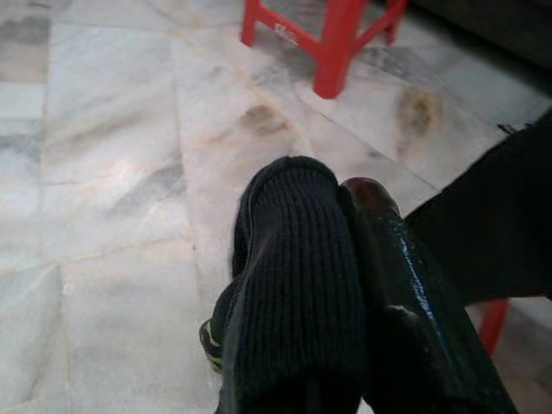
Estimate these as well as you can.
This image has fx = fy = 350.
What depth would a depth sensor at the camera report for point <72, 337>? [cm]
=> 65.7 centimeters
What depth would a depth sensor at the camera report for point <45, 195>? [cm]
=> 76.6 centimeters
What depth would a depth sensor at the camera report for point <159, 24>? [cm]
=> 99.3 centimeters
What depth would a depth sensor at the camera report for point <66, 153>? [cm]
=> 81.2 centimeters
